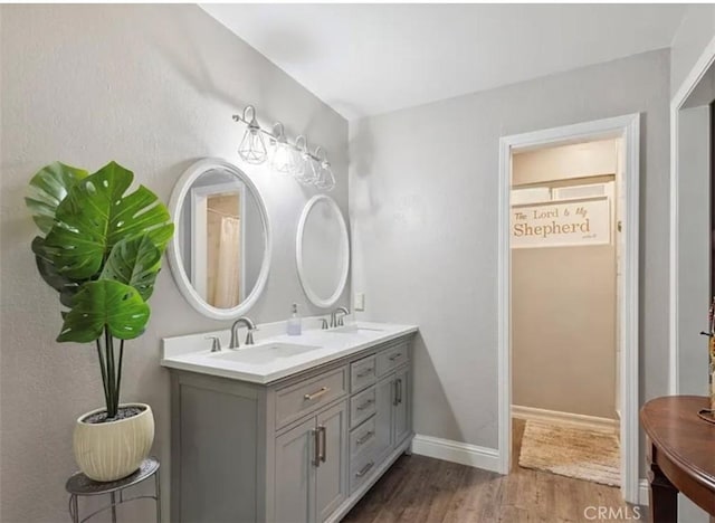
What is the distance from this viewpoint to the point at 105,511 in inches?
57.6

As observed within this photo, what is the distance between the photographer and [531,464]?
2.58 meters

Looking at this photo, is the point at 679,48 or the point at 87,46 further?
the point at 679,48

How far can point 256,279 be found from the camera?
219 centimetres

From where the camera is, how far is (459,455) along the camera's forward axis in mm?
2602

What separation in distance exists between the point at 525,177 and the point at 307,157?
2108 mm

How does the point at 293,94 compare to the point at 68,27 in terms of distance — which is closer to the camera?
the point at 68,27

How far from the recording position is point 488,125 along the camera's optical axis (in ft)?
8.52

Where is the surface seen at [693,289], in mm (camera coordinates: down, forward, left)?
(139, 1897, -1633)

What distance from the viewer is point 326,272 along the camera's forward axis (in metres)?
2.83

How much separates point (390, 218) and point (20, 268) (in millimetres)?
2169

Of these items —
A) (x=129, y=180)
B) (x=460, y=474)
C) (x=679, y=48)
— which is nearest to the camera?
(x=129, y=180)

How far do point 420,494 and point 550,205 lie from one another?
2.55 metres

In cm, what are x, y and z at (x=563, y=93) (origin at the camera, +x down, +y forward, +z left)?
(-103, 240, -127)

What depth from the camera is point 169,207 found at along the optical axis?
1.74 metres

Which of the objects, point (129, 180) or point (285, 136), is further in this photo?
point (285, 136)

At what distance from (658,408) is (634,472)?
1187 mm

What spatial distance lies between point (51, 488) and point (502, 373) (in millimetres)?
2281

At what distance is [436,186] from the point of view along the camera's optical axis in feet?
9.02

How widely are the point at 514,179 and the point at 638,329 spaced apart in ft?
6.02

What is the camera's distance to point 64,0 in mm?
1382

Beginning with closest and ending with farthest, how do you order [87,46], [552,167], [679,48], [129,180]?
[129,180]
[87,46]
[679,48]
[552,167]

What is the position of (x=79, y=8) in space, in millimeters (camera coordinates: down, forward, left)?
(-925, 1427, 1015)
